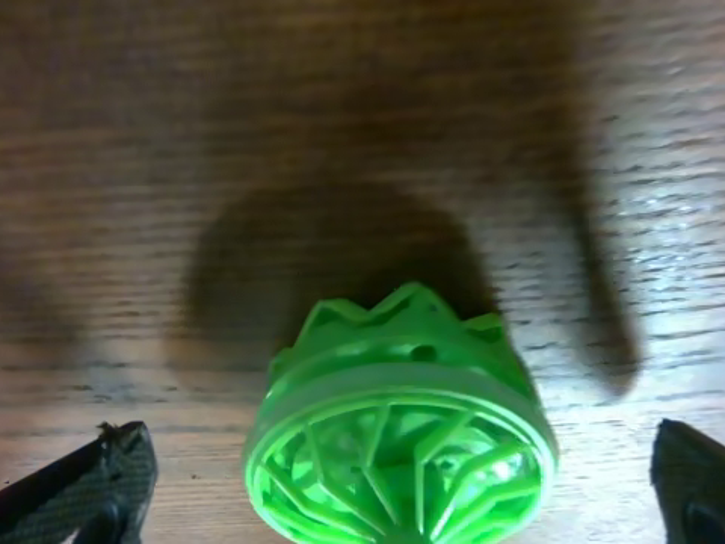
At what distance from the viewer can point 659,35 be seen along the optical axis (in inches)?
2.44

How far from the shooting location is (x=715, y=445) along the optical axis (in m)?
0.08

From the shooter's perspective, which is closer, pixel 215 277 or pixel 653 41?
pixel 653 41

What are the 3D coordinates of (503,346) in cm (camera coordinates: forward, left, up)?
(8.6, -2.5, -1.3)

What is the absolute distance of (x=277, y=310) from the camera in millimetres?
91

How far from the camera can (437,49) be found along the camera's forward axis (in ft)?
0.21

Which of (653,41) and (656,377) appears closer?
(653,41)

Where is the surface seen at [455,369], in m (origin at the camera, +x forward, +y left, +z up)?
(0.074, -0.014, -0.015)

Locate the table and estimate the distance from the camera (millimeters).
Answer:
(698,136), 69 millimeters

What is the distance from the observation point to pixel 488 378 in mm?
74

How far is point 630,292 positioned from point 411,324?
41mm

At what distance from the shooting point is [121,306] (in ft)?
0.30

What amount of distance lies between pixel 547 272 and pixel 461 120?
0.105 feet

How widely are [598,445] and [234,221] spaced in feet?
0.31

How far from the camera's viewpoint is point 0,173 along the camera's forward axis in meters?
0.08

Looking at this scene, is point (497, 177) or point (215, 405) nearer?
point (497, 177)

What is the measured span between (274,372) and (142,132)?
45mm

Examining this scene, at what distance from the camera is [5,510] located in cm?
6.5
